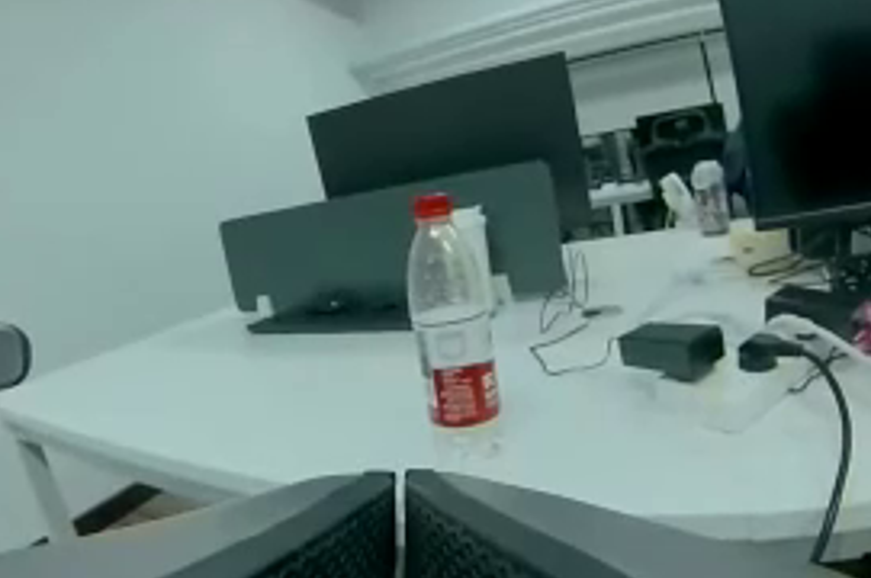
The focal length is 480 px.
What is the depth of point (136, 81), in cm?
181.7
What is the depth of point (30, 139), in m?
1.381
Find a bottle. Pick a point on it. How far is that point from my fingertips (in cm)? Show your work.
Where the fingertips would meet: at (381, 464), depth ≈ 10.7 cm
Bottle: at (451, 325), depth ≈ 37.7 cm
Ahead = object depth - fingertip depth = 37.7 - 10.7 = 27.0 cm
Right of the fingertips ≈ 3.8 cm
Down from the fingertips ≈ 1.8 cm
Total distance = √(ahead² + right² + down²) = √(27.0² + 3.8² + 1.8²) = 27.3 cm
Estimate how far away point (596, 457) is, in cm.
36.1
